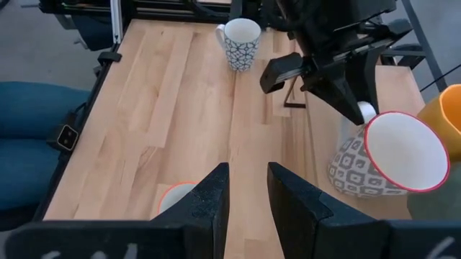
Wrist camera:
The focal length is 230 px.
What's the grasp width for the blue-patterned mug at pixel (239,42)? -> 3.6 in.
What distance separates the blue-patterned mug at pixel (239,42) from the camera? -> 20.1 in.
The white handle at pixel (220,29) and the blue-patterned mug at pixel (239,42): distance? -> 2.9 in.
